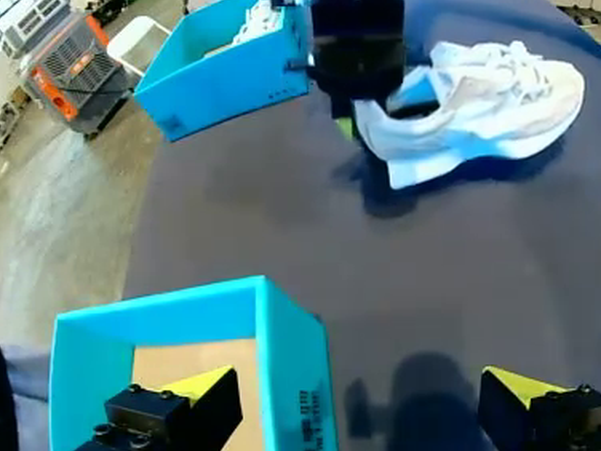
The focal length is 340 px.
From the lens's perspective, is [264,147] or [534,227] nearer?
[534,227]

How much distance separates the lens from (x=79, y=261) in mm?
1955

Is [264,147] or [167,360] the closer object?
[167,360]

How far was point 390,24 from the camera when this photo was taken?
22.1 cm

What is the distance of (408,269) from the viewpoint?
13.90 inches

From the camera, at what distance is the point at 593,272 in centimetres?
26.6

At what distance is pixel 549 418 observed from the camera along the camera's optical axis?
0.055m

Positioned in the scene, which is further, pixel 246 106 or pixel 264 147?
pixel 246 106

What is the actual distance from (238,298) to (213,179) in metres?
0.321

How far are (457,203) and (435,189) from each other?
0.035 meters

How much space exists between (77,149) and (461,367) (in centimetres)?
381.6

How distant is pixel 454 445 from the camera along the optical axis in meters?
0.245

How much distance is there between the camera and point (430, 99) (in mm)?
353

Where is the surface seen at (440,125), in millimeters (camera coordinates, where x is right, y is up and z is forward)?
(139, 105, 314)

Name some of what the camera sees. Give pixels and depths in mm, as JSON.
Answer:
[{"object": "shoe", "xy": [483, 111], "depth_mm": 306}]

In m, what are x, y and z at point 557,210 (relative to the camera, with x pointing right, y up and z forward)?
(0.302, 0.023, 0.318)

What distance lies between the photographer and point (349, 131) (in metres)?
0.368

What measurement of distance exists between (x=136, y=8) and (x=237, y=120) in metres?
7.137
